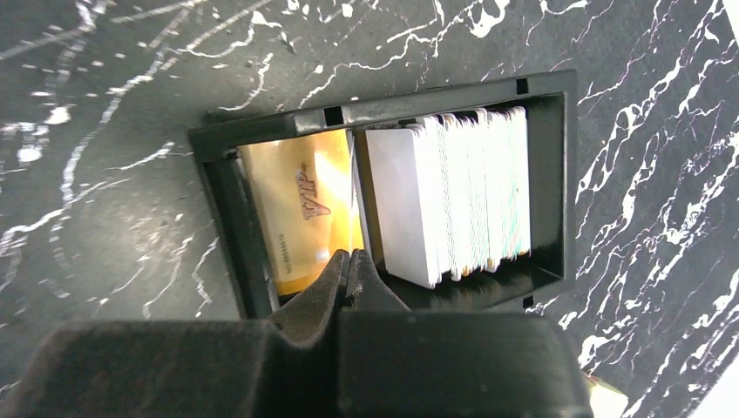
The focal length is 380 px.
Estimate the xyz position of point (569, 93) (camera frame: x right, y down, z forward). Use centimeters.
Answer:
(9.9, -5.9, 18.5)

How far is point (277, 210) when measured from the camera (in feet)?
0.668

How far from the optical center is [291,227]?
0.688 feet

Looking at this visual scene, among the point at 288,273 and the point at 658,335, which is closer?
the point at 288,273

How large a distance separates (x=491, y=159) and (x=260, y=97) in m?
0.129

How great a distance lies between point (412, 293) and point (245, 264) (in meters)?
0.094

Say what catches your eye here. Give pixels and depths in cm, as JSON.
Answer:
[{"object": "tray", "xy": [551, 174], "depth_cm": 20.4}]

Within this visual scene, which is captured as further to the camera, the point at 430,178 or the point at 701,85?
the point at 701,85

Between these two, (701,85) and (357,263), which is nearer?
(357,263)

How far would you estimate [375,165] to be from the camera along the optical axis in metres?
0.210

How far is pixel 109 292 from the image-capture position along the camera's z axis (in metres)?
0.200

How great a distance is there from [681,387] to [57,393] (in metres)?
0.592

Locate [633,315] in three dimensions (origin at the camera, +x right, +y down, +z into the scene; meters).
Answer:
(0.262, 0.102, 0.371)

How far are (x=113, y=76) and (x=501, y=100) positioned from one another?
183 mm

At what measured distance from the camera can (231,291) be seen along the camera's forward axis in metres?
0.223

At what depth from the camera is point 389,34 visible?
0.221 m

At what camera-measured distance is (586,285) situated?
1.100ft

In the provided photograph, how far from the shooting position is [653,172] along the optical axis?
0.333 metres
